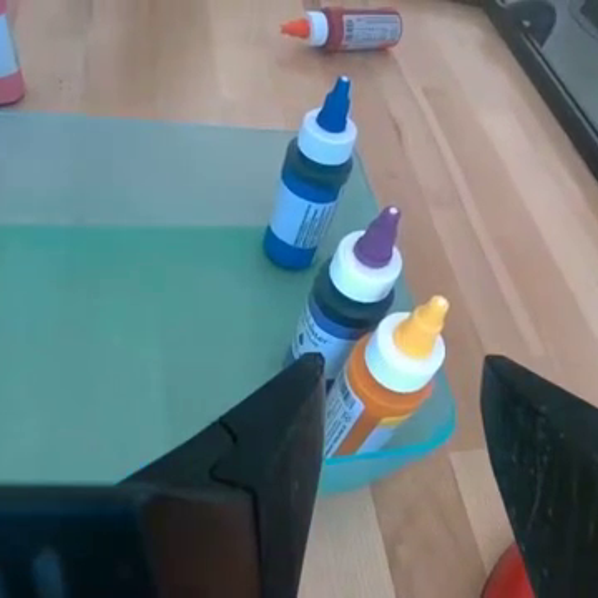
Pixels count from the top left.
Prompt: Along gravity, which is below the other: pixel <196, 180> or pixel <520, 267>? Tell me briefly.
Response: The one that's lower is pixel <520, 267>.

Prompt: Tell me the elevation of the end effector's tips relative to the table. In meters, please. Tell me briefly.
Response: The tool tip's height over the table is 0.161 m.

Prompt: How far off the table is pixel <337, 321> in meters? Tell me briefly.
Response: Relative to the table, the height of pixel <337, 321> is 0.068 m.

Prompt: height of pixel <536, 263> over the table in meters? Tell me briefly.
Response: Pixel <536, 263> is 0.000 m above the table.

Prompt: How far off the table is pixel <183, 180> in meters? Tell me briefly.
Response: Pixel <183, 180> is 0.031 m above the table.

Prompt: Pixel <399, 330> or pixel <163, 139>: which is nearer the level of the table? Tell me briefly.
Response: Of pixel <399, 330> and pixel <163, 139>, pixel <163, 139> is lower.

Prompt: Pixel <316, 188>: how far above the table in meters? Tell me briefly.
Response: Pixel <316, 188> is 0.069 m above the table.

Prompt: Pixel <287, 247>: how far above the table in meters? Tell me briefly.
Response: Relative to the table, the height of pixel <287, 247> is 0.022 m.

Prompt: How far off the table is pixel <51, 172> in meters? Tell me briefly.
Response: Relative to the table, the height of pixel <51, 172> is 0.031 m.

